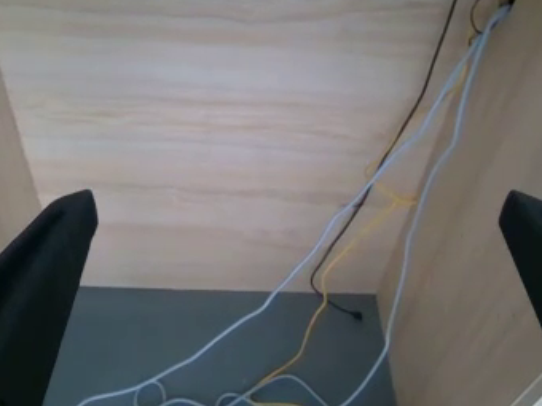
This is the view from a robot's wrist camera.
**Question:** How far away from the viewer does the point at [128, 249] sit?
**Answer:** 1.155 m.

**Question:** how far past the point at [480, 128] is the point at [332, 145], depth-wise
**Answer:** 0.146 m.

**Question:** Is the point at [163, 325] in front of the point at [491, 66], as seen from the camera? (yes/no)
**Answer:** No.

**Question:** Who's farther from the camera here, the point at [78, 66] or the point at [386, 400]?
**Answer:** The point at [386, 400].

